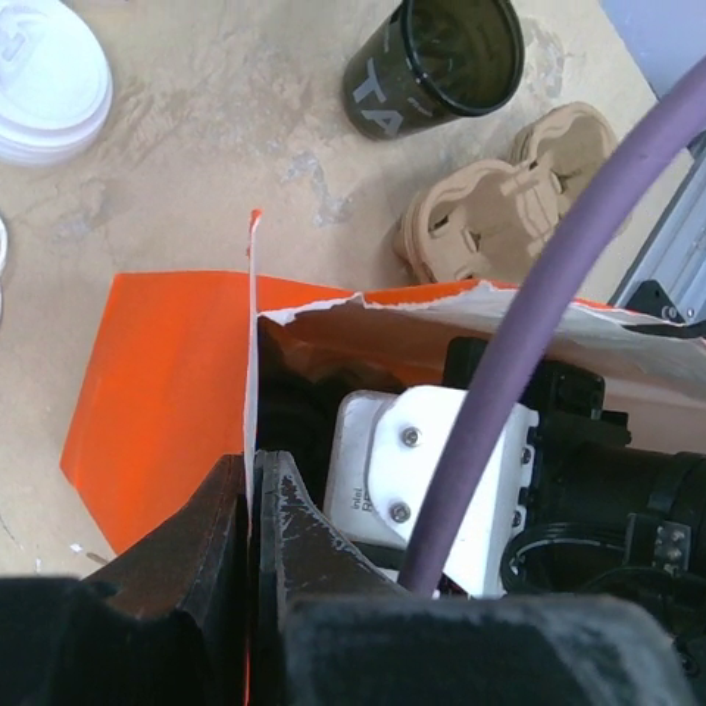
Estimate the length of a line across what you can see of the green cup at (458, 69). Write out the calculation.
Physical size: about 11.1 cm
Edges: (346, 69), (522, 69)
Apparent size = 522 - 346 = 176 px
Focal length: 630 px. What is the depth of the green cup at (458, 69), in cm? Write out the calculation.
Distance = focal length * physical size / apparent size = 630 * 11.1 / 176 = 39.7 cm
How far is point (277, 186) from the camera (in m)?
0.420
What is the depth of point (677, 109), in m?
0.085
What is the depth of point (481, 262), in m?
0.470
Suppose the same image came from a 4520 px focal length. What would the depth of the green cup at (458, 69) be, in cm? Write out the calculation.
Distance = focal length * physical size / apparent size = 4520 * 11.1 / 176 = 285.1 cm
